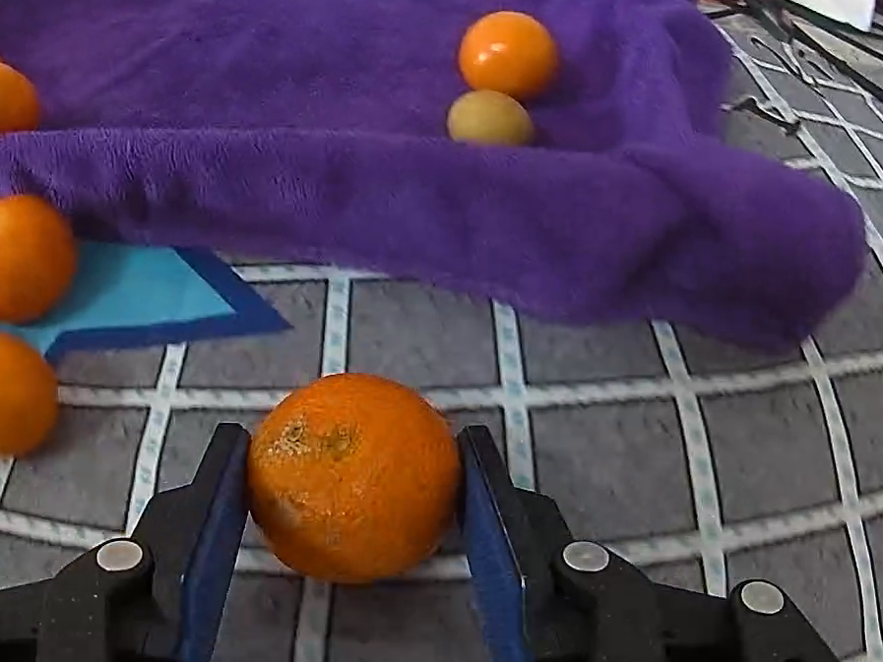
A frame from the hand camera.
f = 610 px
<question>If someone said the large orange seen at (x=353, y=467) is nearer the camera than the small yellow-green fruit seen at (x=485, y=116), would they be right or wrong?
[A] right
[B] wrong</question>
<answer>A</answer>
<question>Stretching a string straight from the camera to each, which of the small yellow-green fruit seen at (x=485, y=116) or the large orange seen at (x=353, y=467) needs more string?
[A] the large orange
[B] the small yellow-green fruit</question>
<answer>B</answer>
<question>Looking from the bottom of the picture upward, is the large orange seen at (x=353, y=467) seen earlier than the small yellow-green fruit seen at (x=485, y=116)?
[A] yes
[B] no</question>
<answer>A</answer>
